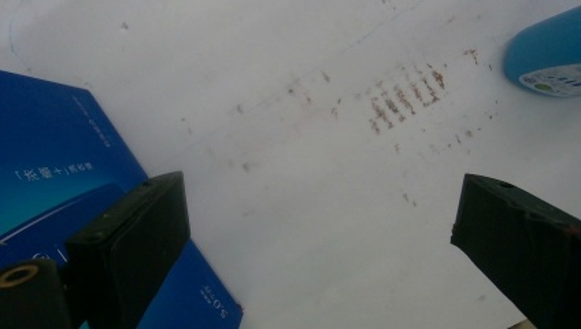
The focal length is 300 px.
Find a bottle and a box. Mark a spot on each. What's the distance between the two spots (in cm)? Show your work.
Bottle: pixel (543, 52), depth ≈ 20.5 cm
Box: pixel (71, 169), depth ≈ 18.8 cm
Difference across the image ≈ 32.5 cm
Depth difference = 20.5 - 18.8 = 1.7 cm
Distance = √(difference across the image² + depth difference²) = √(32.5² + 1.7²) = 32.5 cm
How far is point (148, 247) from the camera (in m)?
0.074
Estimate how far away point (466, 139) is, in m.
0.257
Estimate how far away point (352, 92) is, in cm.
25.4
